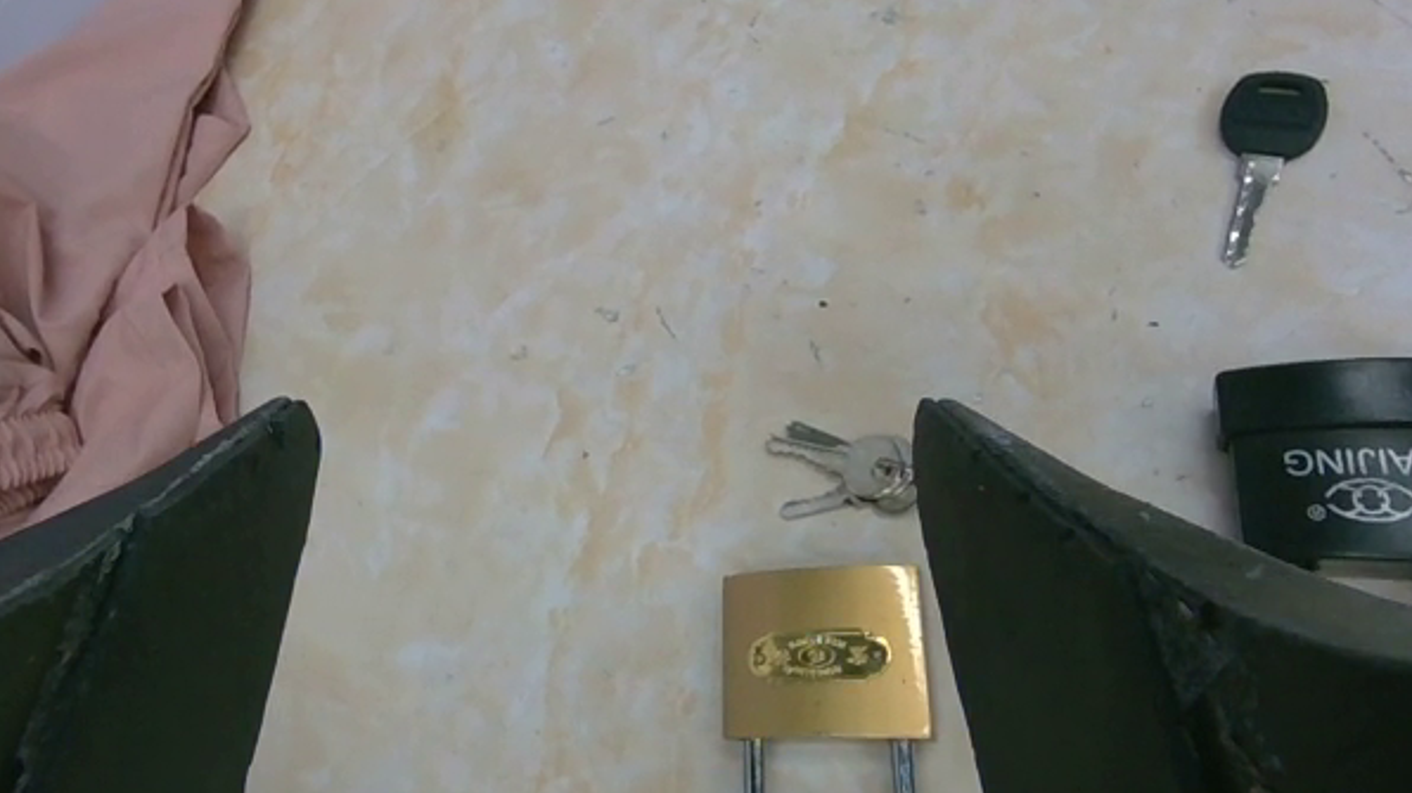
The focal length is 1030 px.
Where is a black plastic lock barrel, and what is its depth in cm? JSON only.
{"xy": [1361, 439], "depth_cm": 23.4}
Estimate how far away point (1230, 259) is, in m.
0.29
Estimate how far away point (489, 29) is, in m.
0.48
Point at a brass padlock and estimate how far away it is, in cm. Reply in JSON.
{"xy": [823, 626], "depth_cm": 27.7}
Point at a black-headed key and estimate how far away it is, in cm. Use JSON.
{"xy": [1278, 105], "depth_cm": 29.9}
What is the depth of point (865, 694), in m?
0.27
